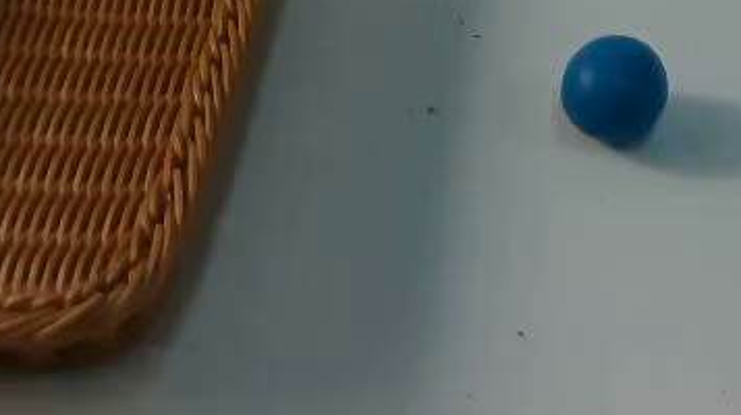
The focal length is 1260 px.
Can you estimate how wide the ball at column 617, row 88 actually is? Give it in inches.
1.7 in
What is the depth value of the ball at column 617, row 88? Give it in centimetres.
49.7 cm
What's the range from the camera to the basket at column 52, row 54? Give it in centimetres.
54.5 cm
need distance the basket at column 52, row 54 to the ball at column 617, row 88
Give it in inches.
9.6 in
